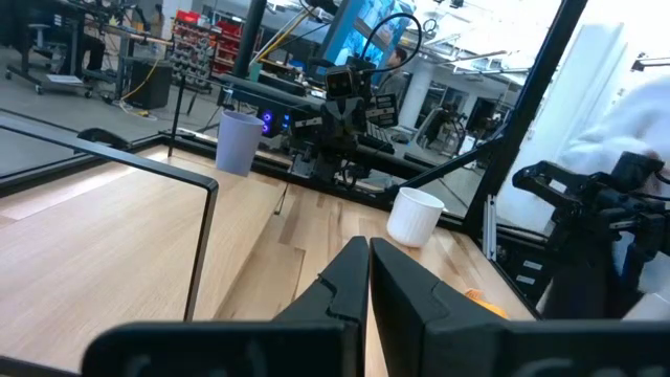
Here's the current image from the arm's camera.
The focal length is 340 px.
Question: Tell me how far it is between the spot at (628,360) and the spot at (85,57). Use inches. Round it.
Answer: approx 188 in

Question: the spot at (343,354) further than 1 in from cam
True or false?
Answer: true

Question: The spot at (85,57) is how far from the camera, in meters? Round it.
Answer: Roughly 3.63 m.

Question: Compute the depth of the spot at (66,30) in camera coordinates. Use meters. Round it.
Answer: I'd estimate 3.46 m.

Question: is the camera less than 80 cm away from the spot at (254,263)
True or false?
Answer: true

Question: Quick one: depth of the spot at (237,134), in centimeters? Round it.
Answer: 60 cm from the camera.

